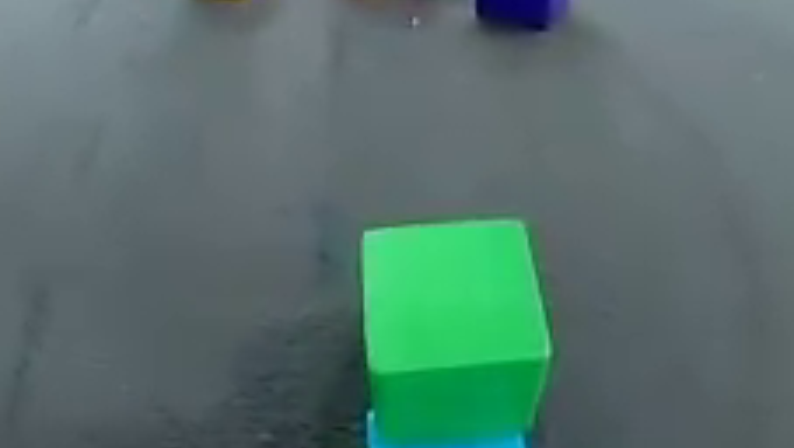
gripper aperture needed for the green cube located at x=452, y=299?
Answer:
around 3.1 cm
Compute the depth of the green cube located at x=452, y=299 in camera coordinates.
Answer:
around 12.9 cm
